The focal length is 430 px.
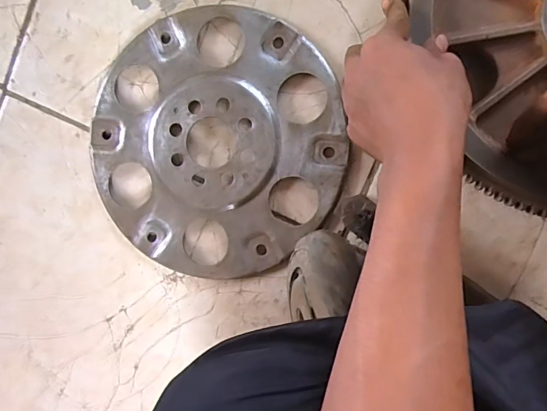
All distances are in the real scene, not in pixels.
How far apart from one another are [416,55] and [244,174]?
0.199 metres

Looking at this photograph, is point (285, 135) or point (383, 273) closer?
point (383, 273)

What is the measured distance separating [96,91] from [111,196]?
0.357ft

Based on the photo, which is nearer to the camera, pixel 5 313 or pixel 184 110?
pixel 184 110

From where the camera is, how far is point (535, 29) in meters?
0.325

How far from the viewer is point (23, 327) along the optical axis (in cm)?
48.9

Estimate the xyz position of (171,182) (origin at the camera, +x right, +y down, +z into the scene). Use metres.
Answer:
(-0.101, -0.023, 0.432)

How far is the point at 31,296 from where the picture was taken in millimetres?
486

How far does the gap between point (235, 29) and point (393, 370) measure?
342 mm

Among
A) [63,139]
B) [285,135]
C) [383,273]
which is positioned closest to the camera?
[383,273]

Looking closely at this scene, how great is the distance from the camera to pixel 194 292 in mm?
452

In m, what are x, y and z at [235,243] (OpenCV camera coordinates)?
(-0.037, 0.037, 0.425)

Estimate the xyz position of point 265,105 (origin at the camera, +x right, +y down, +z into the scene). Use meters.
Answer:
(-0.007, -0.095, 0.406)

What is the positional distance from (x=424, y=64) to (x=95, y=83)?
0.337 metres

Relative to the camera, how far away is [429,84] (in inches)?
10.12

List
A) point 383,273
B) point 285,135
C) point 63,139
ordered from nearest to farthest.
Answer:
1. point 383,273
2. point 285,135
3. point 63,139

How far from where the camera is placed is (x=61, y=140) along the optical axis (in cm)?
46.2

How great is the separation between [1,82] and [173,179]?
222mm

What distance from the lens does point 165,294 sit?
459mm

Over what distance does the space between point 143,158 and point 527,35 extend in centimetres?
36.6

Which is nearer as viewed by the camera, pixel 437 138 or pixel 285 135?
pixel 437 138

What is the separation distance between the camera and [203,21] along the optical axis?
1.374 feet

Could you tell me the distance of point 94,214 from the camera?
463 millimetres
